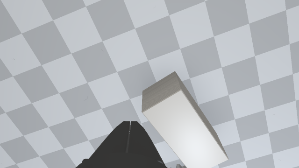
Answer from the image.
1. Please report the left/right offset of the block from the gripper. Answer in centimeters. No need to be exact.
right by 5 centimeters
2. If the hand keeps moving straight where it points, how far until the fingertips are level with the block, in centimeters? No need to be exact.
roughly 6 centimeters
